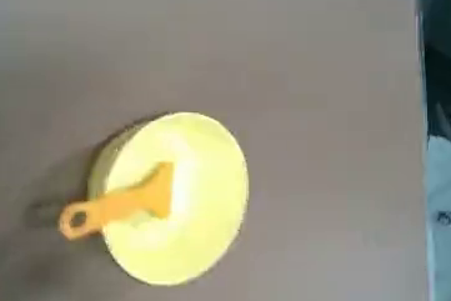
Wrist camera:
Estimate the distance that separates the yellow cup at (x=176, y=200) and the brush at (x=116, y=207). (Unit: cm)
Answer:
approximately 8.3 cm
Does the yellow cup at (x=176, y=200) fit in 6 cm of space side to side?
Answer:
no
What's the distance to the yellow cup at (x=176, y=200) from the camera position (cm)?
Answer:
approximately 37.5 cm
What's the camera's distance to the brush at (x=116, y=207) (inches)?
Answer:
approximately 11.8 in
